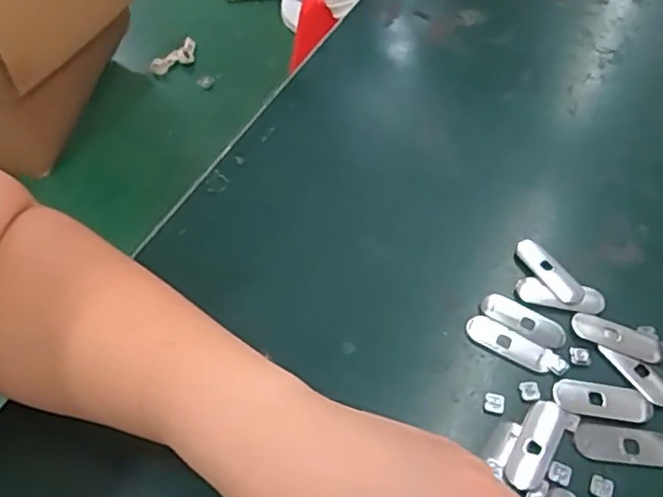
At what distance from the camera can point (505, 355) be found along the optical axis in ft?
1.15

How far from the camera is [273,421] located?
0.23 meters

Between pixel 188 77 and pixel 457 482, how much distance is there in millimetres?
1432

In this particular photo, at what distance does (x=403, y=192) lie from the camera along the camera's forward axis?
425 millimetres

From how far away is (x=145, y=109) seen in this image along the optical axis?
143.2 centimetres

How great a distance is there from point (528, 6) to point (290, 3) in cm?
120.3

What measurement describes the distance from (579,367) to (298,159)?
22.6 centimetres

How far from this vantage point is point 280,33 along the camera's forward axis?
5.281 feet

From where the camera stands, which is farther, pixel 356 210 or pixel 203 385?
pixel 356 210

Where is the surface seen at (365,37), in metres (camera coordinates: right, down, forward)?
(0.028, -0.173, 0.521)

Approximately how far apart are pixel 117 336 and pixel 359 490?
12.2 centimetres

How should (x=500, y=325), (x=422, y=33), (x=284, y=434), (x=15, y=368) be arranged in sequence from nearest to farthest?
(x=284, y=434)
(x=15, y=368)
(x=500, y=325)
(x=422, y=33)

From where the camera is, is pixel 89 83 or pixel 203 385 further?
pixel 89 83

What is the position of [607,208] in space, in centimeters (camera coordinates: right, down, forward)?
(18.5, -2.7, 42.0)

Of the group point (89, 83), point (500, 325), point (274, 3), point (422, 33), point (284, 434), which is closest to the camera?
point (284, 434)

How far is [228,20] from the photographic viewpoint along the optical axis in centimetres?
166.4

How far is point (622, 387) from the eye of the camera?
33.6 centimetres

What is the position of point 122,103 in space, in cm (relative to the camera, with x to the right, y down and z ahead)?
(-46.7, -32.4, 144.2)

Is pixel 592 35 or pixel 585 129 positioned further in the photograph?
pixel 592 35

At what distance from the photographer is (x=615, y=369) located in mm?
343

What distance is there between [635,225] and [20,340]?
1.199 ft

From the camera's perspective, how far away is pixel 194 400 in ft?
0.80

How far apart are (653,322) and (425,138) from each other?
7.62 inches
